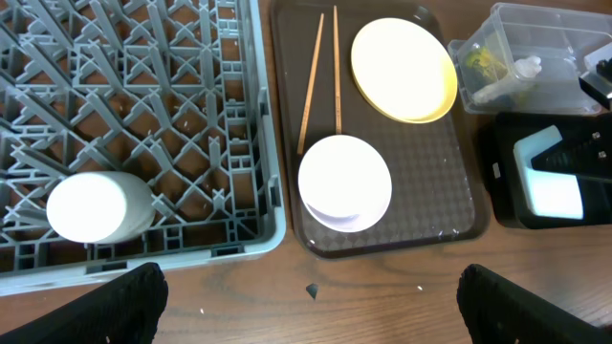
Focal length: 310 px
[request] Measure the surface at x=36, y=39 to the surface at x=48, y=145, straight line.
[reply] 129 mm or so.
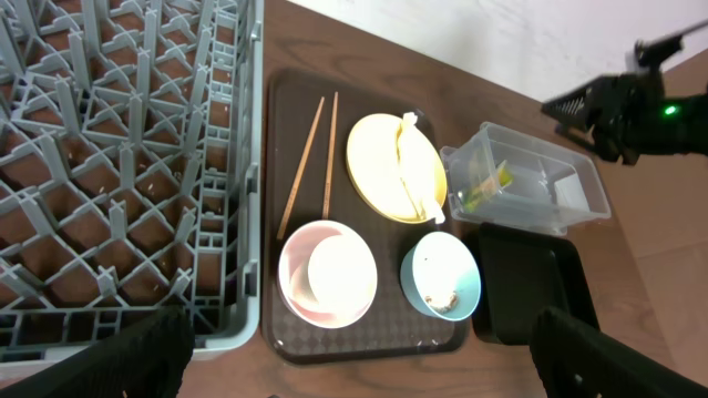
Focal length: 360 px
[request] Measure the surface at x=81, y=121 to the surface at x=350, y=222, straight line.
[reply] 317 mm or so.
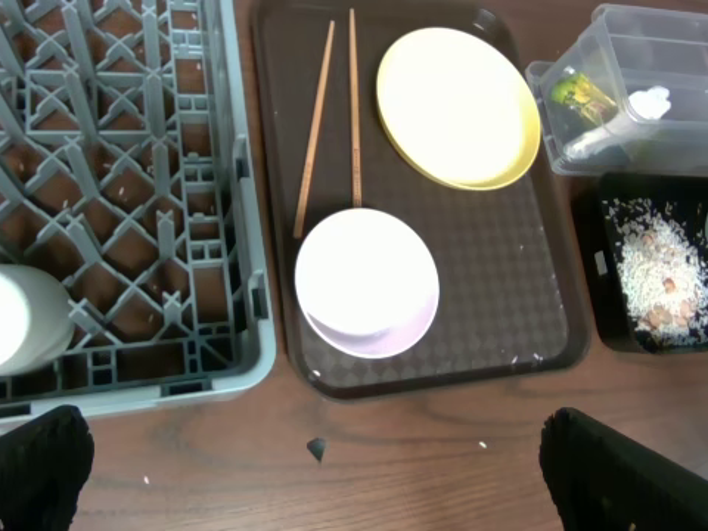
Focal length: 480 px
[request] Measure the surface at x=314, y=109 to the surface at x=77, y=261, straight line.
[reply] 250 mm or so.
